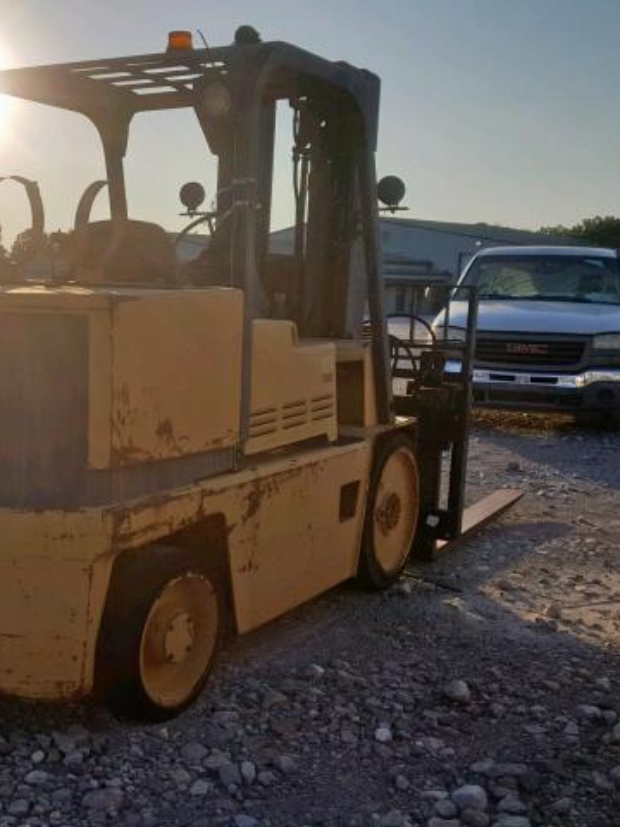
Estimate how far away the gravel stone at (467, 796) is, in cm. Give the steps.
Edges: (450, 798), (488, 798)
Real size ≈ 12.2 cm
Apparent size = 488 − 450 = 38 px
Focal length ≈ 1030 px
Depth = focal length × real size / apparent size = 1030 × 12.2 / 38 = 330.7 cm
